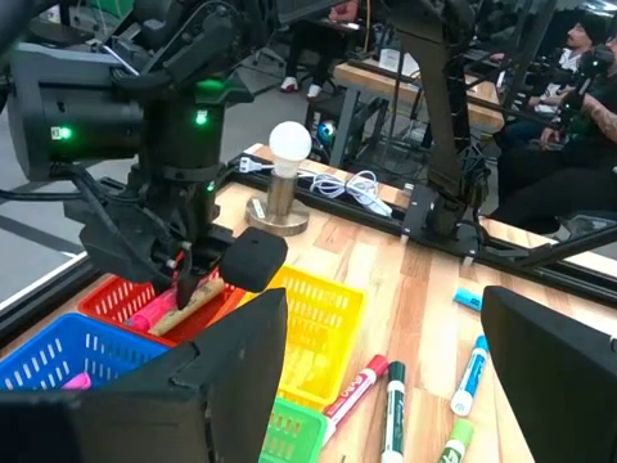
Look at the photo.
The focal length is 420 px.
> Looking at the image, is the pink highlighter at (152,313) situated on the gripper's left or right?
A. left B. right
A
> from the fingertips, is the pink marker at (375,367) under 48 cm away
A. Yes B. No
A
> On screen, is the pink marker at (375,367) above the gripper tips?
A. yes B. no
B
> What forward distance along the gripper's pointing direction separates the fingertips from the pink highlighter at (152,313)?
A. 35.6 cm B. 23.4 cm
B
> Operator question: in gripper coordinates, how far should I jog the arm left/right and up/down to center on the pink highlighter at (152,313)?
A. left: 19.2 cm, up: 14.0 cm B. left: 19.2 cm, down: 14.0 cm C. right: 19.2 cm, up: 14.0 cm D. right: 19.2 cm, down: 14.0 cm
B
